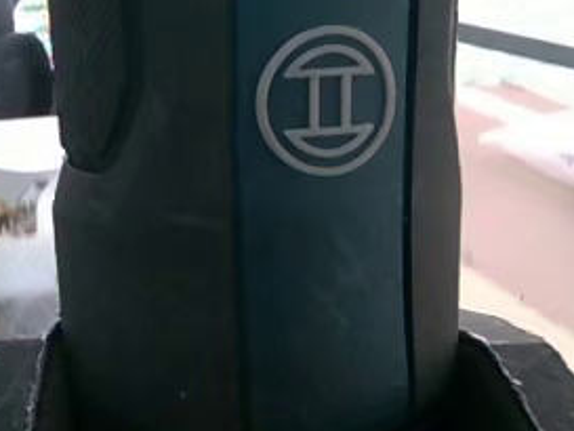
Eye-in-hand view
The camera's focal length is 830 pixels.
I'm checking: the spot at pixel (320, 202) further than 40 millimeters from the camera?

Yes

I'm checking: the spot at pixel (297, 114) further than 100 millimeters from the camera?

No

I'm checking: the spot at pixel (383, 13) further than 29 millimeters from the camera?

Yes

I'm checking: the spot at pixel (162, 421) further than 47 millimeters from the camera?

Yes

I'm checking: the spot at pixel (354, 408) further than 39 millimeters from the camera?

Yes

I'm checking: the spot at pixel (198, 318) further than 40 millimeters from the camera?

Yes

